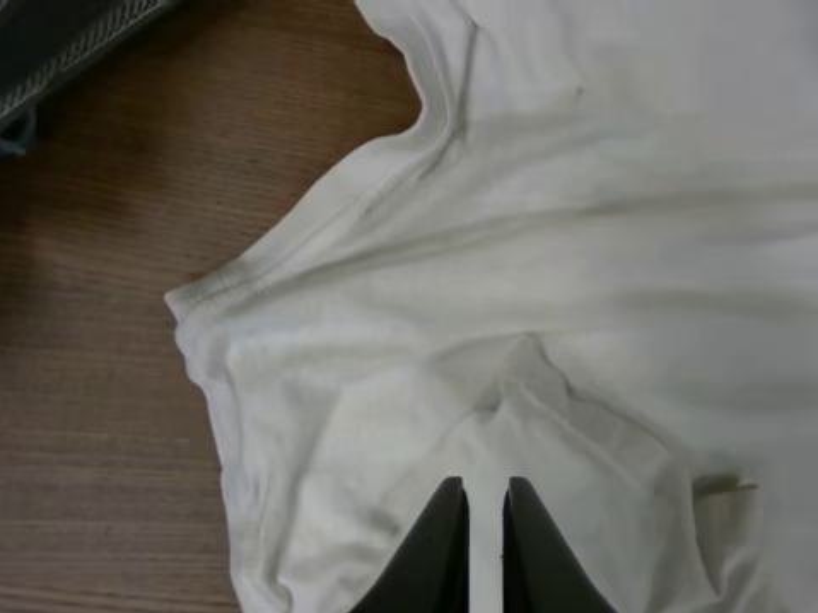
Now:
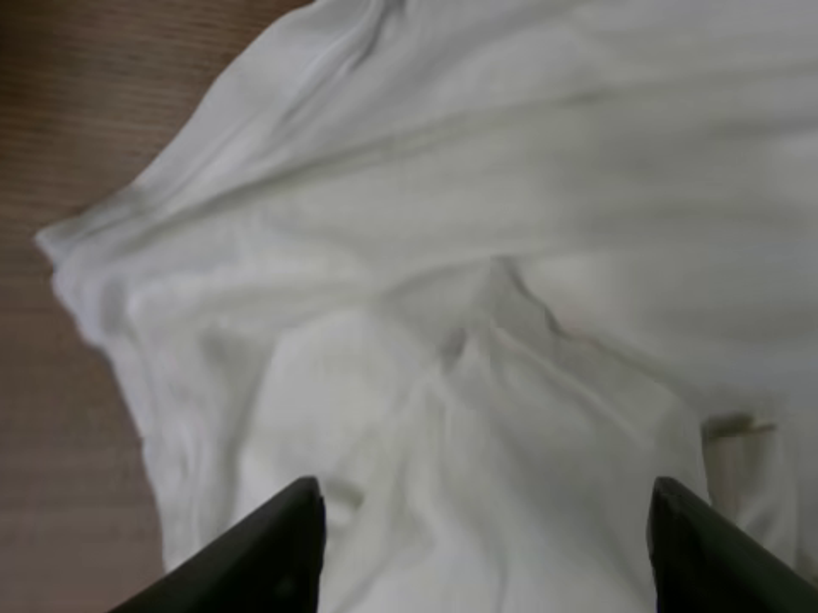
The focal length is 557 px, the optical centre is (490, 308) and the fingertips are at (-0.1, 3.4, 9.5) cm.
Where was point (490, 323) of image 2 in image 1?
[520, 385]
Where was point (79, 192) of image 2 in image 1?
[199, 261]
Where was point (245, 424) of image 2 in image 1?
[308, 459]
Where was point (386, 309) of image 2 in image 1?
[433, 370]
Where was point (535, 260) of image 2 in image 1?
[560, 335]
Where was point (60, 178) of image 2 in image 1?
[186, 250]
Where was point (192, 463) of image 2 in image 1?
[263, 489]
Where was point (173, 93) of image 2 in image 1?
[280, 188]
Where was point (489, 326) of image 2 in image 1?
[519, 388]
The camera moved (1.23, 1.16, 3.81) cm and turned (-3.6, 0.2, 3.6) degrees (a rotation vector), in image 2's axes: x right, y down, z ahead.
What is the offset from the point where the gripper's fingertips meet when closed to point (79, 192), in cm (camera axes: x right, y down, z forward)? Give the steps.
Same point in image 1: (199, 261)
Lens distortion: small
With the camera's turn undone = (199, 261) rotated by (3.6, -0.2, -3.6) degrees = (191, 244)
Disparity in x = 191 − 79 = 112 px
Pixels from centre = 191 − 490 = -299 px
Depth = (focal length × move right − pixels from centre × move ahead) ÷ disparity = (557 × 1.23 − (-299) × 3.81) ÷ 112 = (685.11 − (-1139.19)) ÷ 112 = 1824.3 ÷ 112 = 16.3 cm
Right of the camera ≈ -12.2 cm
Down from the camera ≈ -3.5 cm
From the fingertips = (right, down, depth) − fingertips = (-12.2, -3.5, 16.3) − (-0.1, 3.4, 9.5) = (-12.1, -6.9, 6.8) cm
Between the fingers? no
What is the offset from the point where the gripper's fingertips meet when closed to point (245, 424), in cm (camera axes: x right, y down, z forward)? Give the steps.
Same point in image 1: (308, 459)
Lens distortion: small
With the camera's turn undone = (308, 459) rotated by (3.6, -0.2, -3.6) degrees = (317, 433)
Disparity in x = 317 − 245 = 72 px
Pixels from centre = 317 − 490 = -173 px
Depth = (focal length × move right − pixels from centre × move ahead) ÷ disparity = (557 × 1.23 − (-173) × 3.81) ÷ 72 = (685.11 − (-659.13)) ÷ 72 = 1344.24 ÷ 72 = 18.7 cm
Right of the camera = (x − centre x) × depth ÷ focal length = (245 − 490) × 18.7 ÷ 557 = -8.2 cm
Down from the camera = (y − centre y) × depth ÷ focal length = (424 − 308) × 18.7 ÷ 557 = 3.9 cm
From the fingertips = (right, down, depth) − fingertips = (-8.2, 3.9, 18.7) − (-0.1, 3.4, 9.5) = (-8.1, 0.5, 9.2) cm
Between the fingers? no
